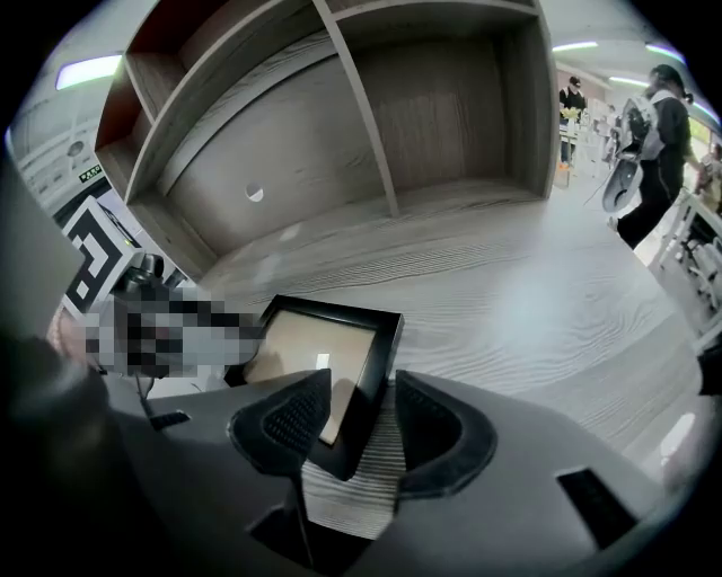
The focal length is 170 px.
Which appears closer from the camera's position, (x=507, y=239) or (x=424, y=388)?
(x=424, y=388)

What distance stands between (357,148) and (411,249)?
243 millimetres

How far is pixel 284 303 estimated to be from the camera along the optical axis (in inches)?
7.22

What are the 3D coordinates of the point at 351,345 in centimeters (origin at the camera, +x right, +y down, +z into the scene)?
(-0.9, 4.5, 12.8)

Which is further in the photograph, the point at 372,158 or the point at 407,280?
the point at 372,158

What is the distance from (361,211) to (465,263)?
218 millimetres

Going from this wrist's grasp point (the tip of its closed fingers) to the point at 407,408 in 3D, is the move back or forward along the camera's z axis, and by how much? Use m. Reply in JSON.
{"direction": "back", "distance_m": 0.019}

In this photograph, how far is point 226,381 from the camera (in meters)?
0.140

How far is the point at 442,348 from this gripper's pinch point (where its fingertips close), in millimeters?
63

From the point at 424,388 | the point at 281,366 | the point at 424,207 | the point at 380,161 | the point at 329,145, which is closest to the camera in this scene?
the point at 424,388

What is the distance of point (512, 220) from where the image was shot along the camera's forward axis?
163 millimetres

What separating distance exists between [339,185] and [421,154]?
6.91 inches

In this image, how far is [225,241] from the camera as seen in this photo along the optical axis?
17.75 inches

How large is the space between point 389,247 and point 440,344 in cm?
12.8

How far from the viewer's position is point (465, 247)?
16.1 centimetres

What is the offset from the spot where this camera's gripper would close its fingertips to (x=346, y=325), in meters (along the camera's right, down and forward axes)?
(-0.007, -0.021, 0.035)

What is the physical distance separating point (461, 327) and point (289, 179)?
16.05 inches

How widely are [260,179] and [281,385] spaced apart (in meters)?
0.428

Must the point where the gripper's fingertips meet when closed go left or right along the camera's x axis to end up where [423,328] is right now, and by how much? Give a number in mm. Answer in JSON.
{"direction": "right", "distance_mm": 52}

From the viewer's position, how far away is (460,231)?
0.179 m

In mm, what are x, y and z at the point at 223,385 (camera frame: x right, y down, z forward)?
(-158, 112, 145)

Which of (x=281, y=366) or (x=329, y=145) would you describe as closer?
(x=281, y=366)

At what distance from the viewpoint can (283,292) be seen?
0.704ft

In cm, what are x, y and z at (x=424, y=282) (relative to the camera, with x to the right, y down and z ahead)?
(5.6, -0.5, 15.0)

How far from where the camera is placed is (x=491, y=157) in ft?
0.772

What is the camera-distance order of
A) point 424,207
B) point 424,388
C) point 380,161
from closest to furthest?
point 424,388 < point 380,161 < point 424,207

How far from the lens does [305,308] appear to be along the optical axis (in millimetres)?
168
